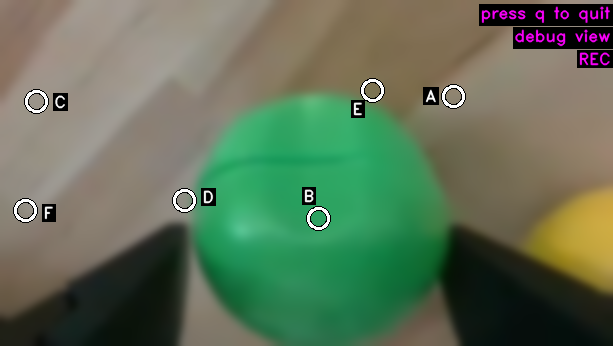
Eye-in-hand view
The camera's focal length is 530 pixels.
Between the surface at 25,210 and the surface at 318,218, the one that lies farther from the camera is the surface at 25,210.
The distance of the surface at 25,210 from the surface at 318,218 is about 10.6 cm.
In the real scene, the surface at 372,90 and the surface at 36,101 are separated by 8.7 cm, point to point.
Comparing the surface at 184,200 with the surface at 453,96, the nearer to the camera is the surface at 453,96.
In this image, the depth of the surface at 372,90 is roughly 12.0 cm.
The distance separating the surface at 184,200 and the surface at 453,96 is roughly 7.4 cm.
